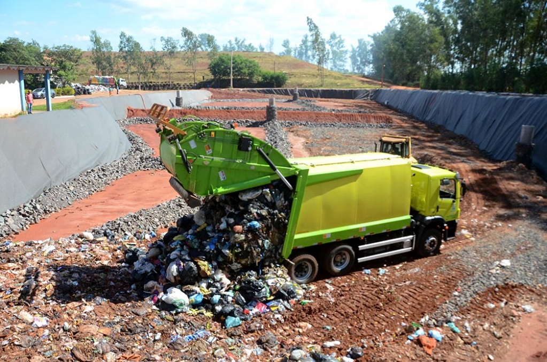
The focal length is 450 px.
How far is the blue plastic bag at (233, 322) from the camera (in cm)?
753.5
